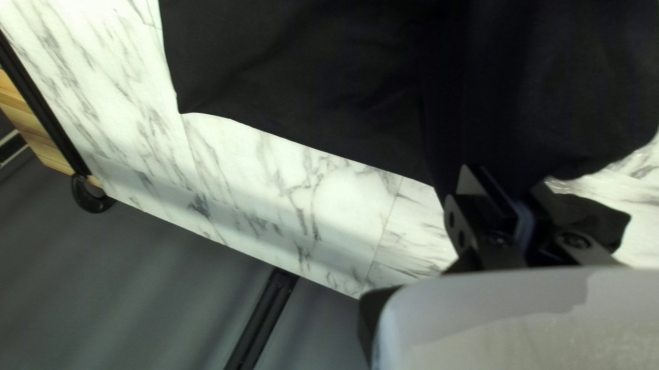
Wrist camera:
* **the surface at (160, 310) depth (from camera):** 71.6 centimeters
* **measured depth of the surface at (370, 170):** 44.6 centimeters
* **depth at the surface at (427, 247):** 51.5 centimeters
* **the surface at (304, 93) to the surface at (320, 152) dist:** 9.3 centimeters
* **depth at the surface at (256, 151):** 50.2 centimeters
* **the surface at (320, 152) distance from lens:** 45.4 centimeters
